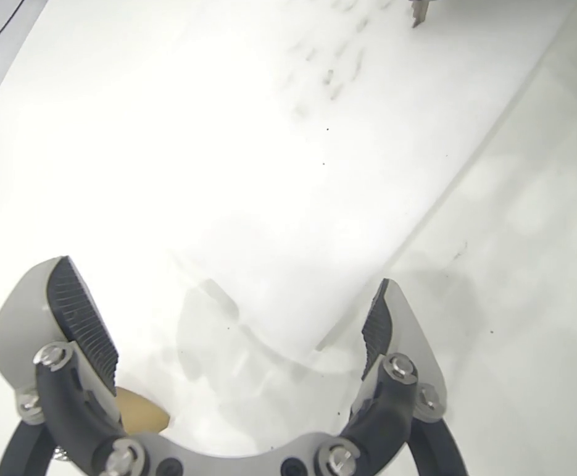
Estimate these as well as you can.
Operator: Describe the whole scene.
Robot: An open gripper with ridged black pads reaches in from the bottom of the view over a bright white surface with grey smudges and lines. A smooth tan object is partly hidden behind the left finger. Part of another object pokes in at the top edge.
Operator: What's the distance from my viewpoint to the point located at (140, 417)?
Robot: ~0.141 meters.
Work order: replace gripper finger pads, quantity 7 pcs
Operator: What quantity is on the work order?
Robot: 7 pcs
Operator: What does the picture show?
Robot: A grey and black two-fingered gripper is open over a mostly empty, smudged white surface.
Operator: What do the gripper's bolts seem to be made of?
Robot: They seem to be made of shiny metal.
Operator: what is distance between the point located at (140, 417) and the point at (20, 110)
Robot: ~0.305 meters.
